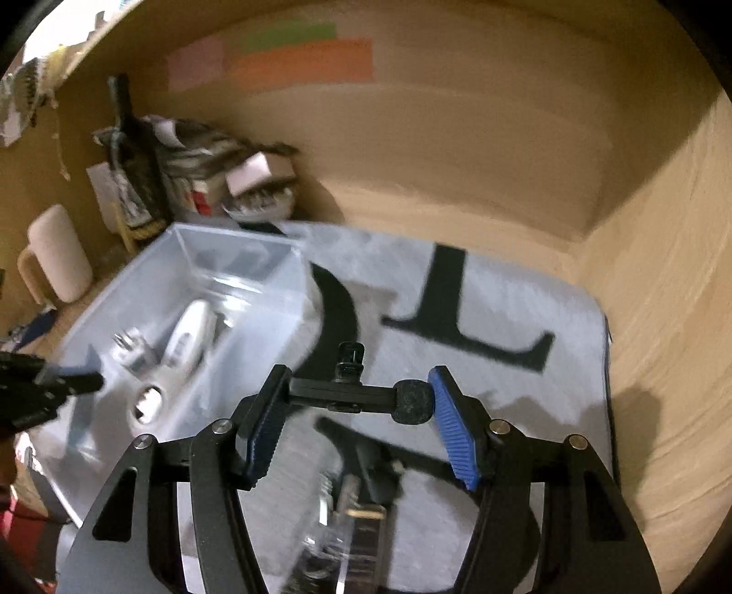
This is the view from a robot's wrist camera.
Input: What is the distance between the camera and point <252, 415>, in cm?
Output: 7.7 centimeters.
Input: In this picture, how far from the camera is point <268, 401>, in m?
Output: 0.085 meters.
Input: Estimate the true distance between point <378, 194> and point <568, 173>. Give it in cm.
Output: 26.6 centimeters.
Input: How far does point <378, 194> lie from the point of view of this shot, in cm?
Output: 37.6 centimeters.
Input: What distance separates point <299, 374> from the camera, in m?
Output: 0.217 meters.
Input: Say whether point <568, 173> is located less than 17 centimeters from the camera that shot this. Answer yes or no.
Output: No.
